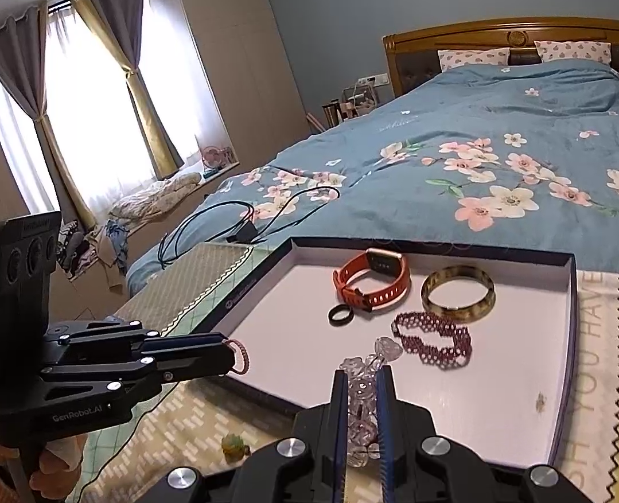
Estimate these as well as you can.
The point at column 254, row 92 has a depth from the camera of 256 centimeters.
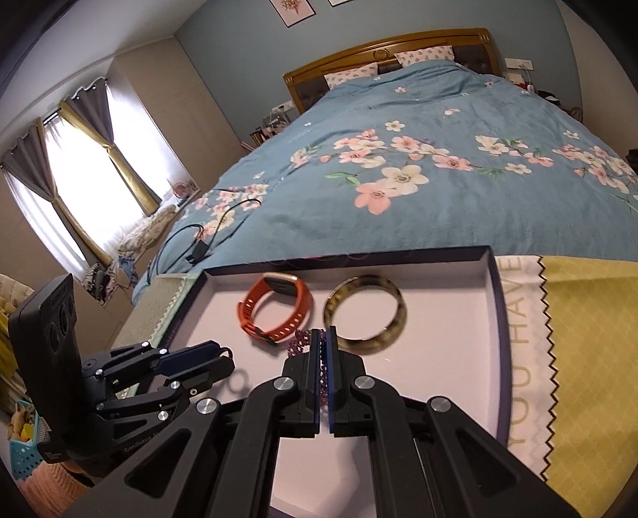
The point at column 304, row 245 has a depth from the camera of 41 centimeters.
